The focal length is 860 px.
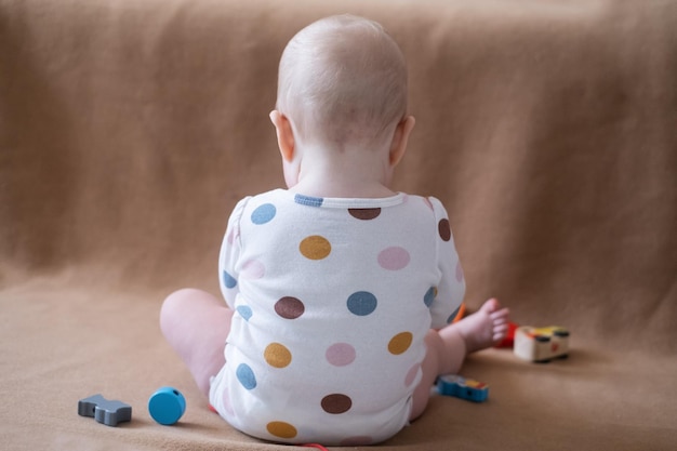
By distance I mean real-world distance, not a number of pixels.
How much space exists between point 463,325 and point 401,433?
0.36m

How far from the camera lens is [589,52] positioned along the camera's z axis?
164cm

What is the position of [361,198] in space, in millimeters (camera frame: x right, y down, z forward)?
(28, -33, 1044)

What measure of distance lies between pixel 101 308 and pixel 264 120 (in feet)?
1.62

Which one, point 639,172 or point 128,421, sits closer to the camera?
point 128,421

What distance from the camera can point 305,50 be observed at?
1.05 metres

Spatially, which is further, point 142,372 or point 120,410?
point 142,372

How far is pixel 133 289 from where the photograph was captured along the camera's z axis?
1750 mm

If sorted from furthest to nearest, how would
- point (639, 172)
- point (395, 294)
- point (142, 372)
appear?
1. point (639, 172)
2. point (142, 372)
3. point (395, 294)

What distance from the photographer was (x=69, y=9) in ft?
5.90

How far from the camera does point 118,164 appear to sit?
1.80m

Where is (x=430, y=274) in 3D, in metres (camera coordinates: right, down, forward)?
(0.12, 0.06, 1.07)

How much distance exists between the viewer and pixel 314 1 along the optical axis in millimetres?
1758

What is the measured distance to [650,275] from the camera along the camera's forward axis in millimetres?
1608

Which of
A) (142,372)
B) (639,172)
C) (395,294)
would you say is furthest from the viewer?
(639,172)

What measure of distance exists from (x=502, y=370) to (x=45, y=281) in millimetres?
925

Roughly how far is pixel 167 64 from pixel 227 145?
210 mm

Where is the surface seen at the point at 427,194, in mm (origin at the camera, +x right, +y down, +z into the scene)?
(178, -63, 1712)

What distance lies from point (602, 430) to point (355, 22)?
0.66 metres

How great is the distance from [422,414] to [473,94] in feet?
2.32

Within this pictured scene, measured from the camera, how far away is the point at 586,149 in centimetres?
163

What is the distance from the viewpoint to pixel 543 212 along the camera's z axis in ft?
5.42
